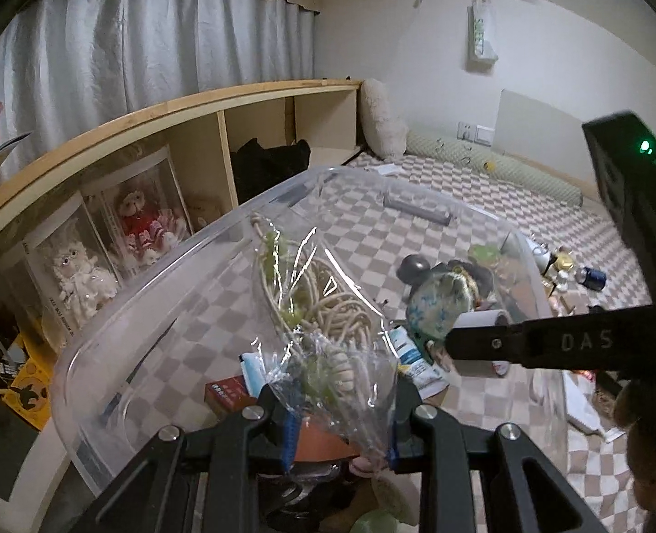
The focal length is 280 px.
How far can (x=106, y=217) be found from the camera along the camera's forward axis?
0.322 metres

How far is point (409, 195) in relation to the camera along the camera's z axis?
0.327m

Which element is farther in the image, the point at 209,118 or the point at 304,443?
the point at 209,118

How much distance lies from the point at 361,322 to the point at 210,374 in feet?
0.977

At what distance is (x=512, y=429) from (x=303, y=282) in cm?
8.7

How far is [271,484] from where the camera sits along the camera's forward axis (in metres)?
0.183

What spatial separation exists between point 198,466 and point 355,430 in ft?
0.163

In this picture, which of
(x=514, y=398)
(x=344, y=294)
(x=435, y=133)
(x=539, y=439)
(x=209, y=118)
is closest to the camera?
(x=344, y=294)

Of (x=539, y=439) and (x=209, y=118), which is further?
(x=209, y=118)

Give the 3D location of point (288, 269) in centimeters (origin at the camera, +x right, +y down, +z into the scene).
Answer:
(-1.5, 0.1, 10.5)

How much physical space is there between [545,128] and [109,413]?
164.9 centimetres

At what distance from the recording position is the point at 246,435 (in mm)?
65

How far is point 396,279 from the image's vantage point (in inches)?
19.36

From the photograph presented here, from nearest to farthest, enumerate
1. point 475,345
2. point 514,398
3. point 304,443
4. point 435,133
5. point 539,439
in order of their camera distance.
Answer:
point 475,345 < point 304,443 < point 539,439 < point 514,398 < point 435,133

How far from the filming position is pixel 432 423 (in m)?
0.067

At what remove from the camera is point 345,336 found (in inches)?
3.70

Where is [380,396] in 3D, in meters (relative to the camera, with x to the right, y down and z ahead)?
(0.017, 0.042, 0.082)

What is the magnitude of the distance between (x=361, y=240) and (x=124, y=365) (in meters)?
0.490

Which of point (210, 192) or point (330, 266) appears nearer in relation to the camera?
point (330, 266)

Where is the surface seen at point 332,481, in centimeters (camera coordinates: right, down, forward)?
(0.2, 18.4, 19.0)

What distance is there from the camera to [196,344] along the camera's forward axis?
0.352 m

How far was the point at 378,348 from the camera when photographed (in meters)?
0.094

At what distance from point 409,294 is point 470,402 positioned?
21.0 cm
